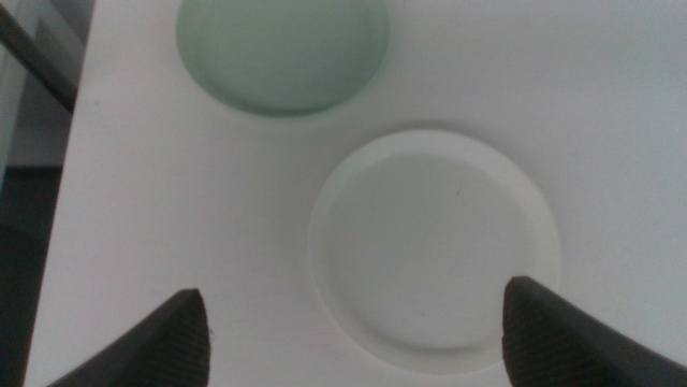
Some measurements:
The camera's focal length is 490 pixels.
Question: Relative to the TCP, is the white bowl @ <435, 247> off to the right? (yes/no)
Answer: Yes

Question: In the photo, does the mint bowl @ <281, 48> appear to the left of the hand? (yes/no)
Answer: Yes

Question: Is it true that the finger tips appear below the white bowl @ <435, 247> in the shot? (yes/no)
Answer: Yes

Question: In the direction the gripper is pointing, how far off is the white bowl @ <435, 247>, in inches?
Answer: Roughly 9.6 in

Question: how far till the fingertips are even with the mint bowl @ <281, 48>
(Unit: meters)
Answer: Roughly 0.364 m

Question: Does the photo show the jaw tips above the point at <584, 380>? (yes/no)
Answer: Yes

